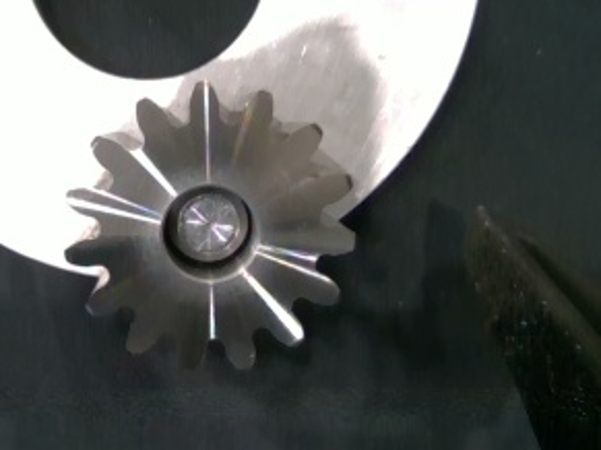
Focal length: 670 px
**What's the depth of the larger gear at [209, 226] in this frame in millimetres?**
114

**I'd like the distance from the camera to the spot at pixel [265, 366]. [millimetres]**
161

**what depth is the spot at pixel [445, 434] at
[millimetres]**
171

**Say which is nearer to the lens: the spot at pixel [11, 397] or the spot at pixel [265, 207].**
spot at pixel [265, 207]

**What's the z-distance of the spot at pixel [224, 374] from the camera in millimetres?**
160

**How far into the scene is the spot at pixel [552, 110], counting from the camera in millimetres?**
166

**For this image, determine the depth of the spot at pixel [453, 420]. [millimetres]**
171

